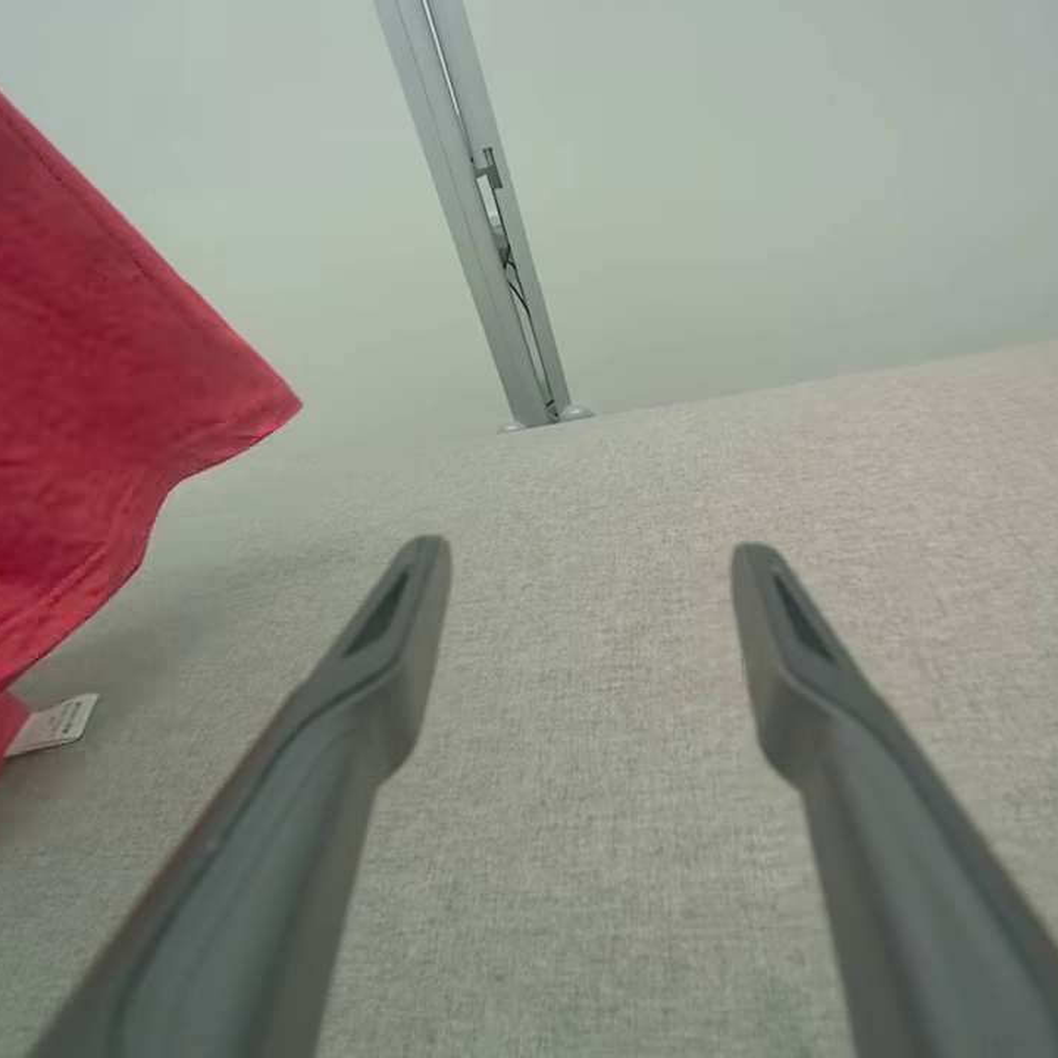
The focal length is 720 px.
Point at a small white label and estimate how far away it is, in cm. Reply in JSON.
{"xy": [56, 725], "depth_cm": 29.5}
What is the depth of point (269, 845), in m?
0.063
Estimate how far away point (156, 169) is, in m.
0.677
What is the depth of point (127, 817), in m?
0.242
